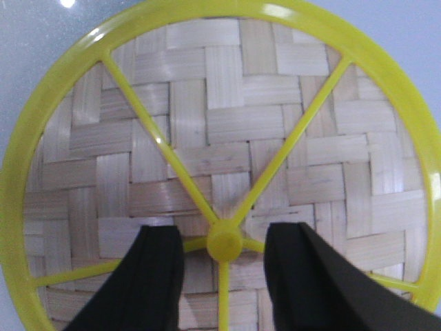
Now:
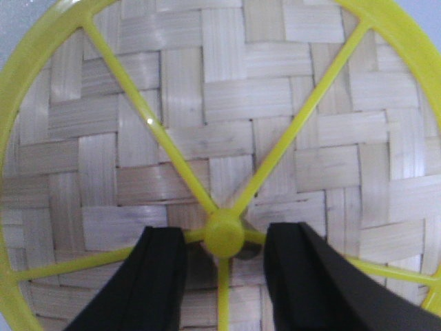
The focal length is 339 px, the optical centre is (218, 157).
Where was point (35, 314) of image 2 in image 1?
[51, 318]
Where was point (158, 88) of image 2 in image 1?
[167, 114]
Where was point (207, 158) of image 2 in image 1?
[210, 175]
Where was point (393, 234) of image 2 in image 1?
[376, 244]
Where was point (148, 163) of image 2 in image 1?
[158, 178]
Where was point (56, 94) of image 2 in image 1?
[77, 118]
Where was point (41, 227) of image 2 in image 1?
[60, 236]
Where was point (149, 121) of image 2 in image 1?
[159, 141]
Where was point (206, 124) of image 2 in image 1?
[209, 145]
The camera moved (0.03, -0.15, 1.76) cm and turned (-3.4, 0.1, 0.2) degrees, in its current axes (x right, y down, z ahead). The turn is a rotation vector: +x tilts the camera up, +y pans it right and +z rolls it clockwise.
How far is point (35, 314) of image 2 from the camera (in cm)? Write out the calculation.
In image 1: (51, 318)
Lens distortion: small
Corrected for the turn = (51, 318) rotated by (3.4, -0.1, -0.2) degrees = (55, 295)
Disparity in x = 55 − 35 = 20 px
Pixels from centre = 55 − 218 = -163 px
Depth = (focal length × move right − pixels from centre × move ahead) ÷ disparity = (339 × 0.03 − (-163) × 1.76) ÷ 20 = (10.17 − (-286.88)) ÷ 20 = 297.05 ÷ 20 = 14.9 cm
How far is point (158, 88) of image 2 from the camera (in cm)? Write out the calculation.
In image 1: (167, 114)
Lens distortion: small
Corrected for the turn = (167, 114) rotated by (3.4, -0.1, -0.2) degrees = (166, 94)
Disparity in x = 166 − 158 = 8 px, too small to triangulate
Estimated depth ≈ 13.0 cm
